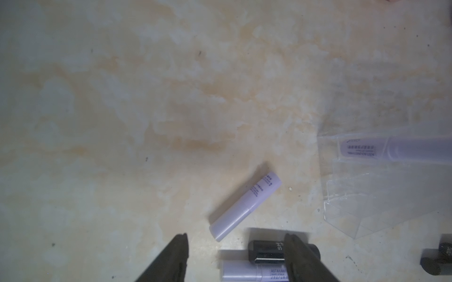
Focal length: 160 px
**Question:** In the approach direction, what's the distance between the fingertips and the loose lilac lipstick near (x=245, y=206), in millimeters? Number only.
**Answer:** 47

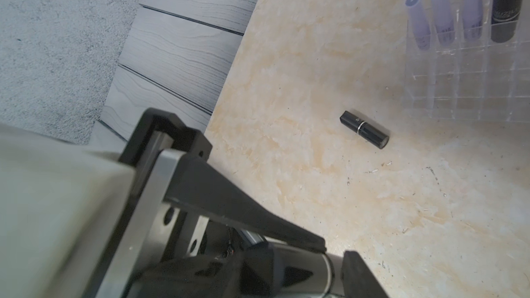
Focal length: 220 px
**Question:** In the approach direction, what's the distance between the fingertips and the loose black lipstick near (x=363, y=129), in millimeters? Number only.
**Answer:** 221

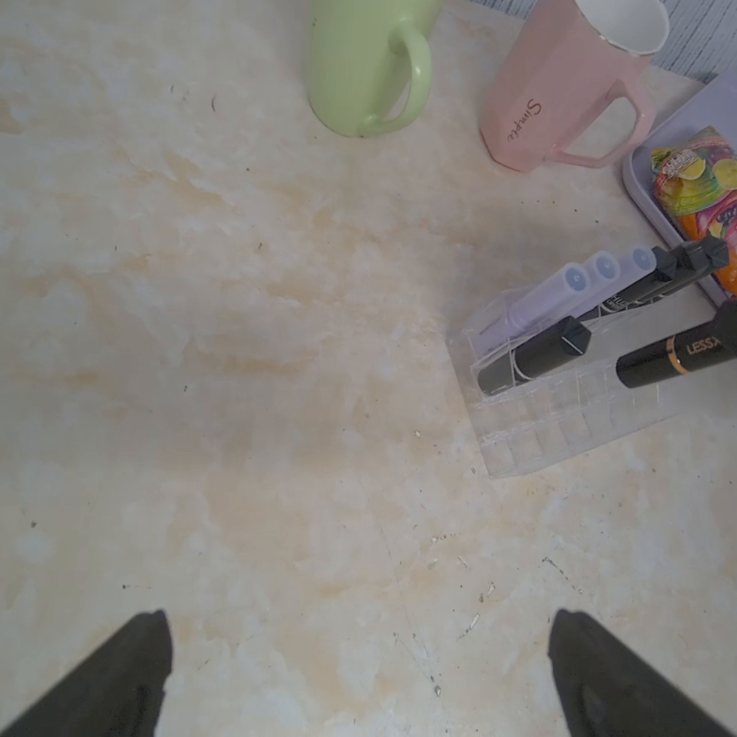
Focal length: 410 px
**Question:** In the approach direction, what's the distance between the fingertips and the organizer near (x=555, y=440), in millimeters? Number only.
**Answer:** 187

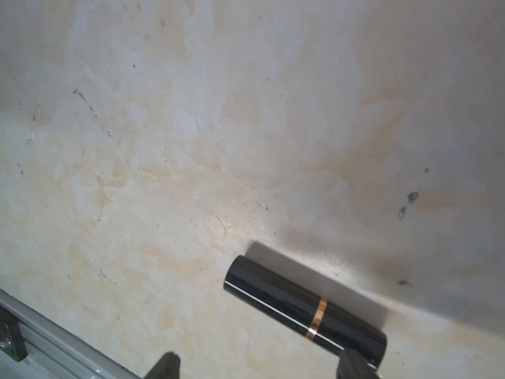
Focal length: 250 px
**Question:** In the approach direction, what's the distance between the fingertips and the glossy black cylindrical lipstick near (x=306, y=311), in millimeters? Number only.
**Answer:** 24

